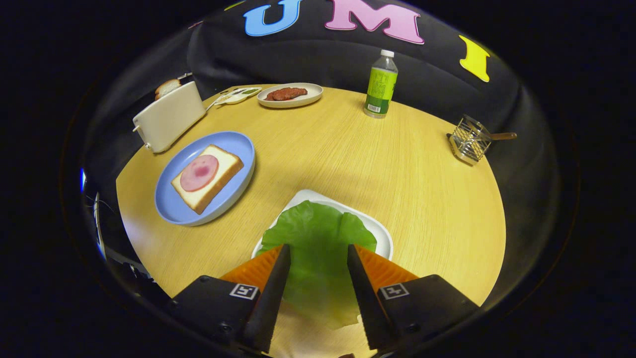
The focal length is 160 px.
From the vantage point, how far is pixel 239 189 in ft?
0.635

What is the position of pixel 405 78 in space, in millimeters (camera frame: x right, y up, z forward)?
(295, 436, 400)

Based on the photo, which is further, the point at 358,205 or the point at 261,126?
the point at 261,126

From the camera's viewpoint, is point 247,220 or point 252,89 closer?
point 247,220

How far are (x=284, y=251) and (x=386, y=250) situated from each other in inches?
4.60

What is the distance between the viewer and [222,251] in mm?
167

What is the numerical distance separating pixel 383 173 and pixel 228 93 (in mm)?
671

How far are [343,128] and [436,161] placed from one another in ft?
0.719

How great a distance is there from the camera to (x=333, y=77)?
1.626 ft

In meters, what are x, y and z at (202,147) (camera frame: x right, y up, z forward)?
(-0.235, 0.086, 0.249)

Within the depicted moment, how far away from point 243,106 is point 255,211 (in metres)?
0.420

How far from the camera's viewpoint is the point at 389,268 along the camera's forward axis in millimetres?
98

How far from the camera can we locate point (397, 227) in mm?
192

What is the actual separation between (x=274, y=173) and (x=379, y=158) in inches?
7.25

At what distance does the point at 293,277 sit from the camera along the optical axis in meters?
0.133

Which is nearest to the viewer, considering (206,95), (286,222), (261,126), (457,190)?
(286,222)

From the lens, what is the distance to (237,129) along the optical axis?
1.091 ft

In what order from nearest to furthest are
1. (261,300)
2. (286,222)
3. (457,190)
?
(261,300) → (286,222) → (457,190)

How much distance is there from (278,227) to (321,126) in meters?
0.269

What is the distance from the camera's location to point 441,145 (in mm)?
314

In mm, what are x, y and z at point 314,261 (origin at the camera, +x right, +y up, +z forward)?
(-8, -86, 144)

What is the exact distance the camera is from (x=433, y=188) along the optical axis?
232 millimetres
